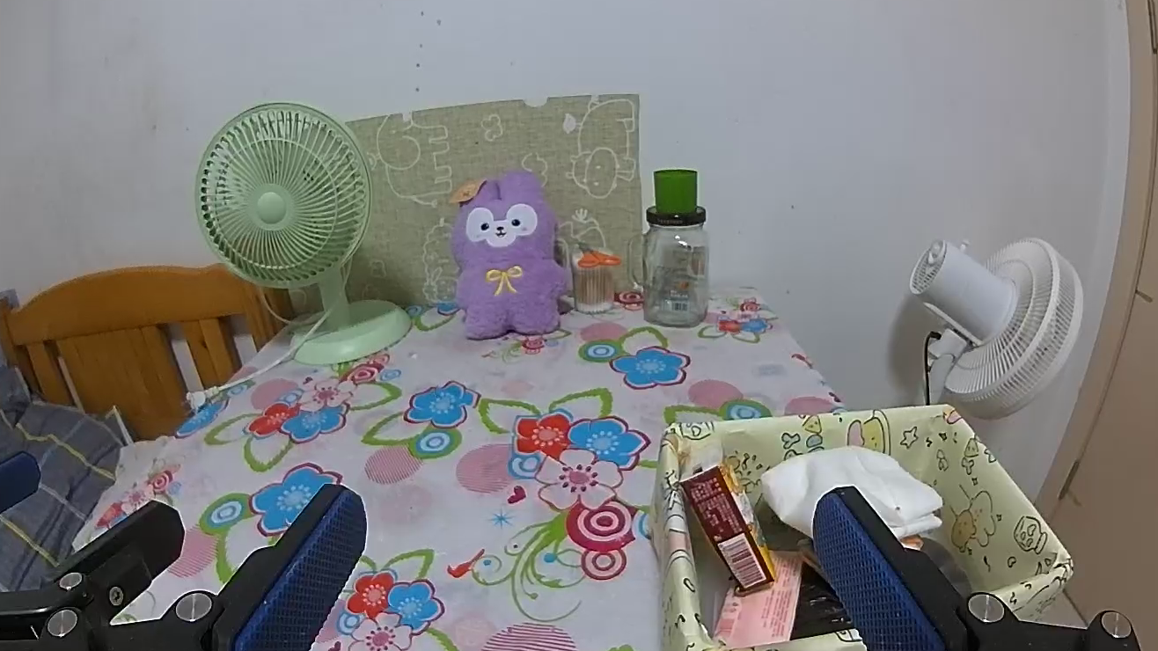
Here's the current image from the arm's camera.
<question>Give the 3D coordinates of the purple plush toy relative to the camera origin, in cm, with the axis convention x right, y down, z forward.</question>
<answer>-9.2, -6.3, 64.6</answer>
